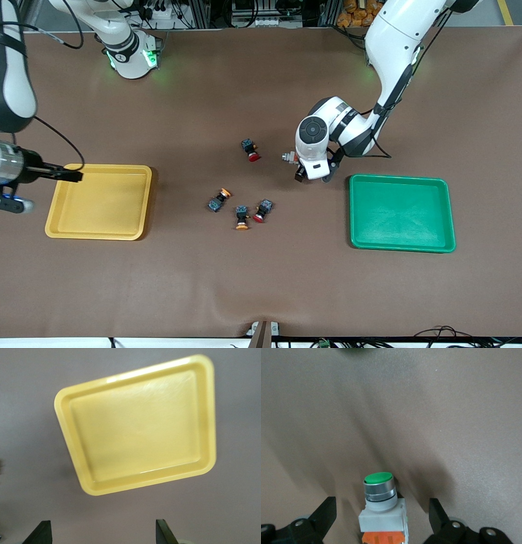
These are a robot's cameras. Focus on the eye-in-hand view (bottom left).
Any idea how wide the yellow tray at (139, 421) is?
[A] 0.170 metres
[B] 0.334 metres
[C] 0.238 metres
B
What depth would a depth sensor at the camera report for the yellow tray at (139, 421)?
[A] 0.411 metres
[B] 0.191 metres
[C] 0.089 metres
A
